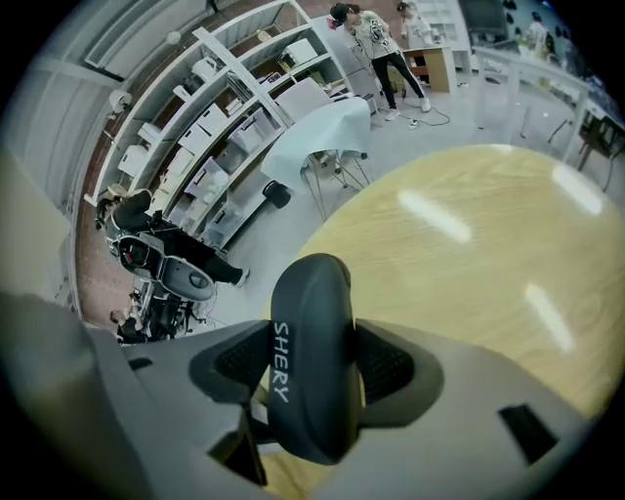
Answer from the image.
Which object lies further away from the lens, point column 372, row 123 or the case seen at column 311, row 351?
[A] point column 372, row 123
[B] the case seen at column 311, row 351
=> [A] point column 372, row 123
Which is further into the scene, point column 260, row 333 or point column 242, row 195?
[A] point column 242, row 195
[B] point column 260, row 333
=> [A] point column 242, row 195
Which is further into the scene, point column 261, row 342 or point column 221, row 241?
[A] point column 221, row 241
[B] point column 261, row 342
=> [A] point column 221, row 241
From where this photo was taken, how far away is point column 216, row 212?
[A] 3 feet
[B] 5 feet
=> [B] 5 feet
Tell me the distance from the viewpoint to point column 209, row 193.
[A] 4 feet
[B] 2 feet
=> [A] 4 feet
